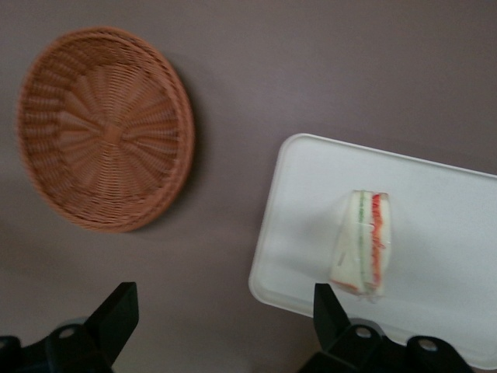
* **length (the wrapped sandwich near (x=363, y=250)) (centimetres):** 14.2
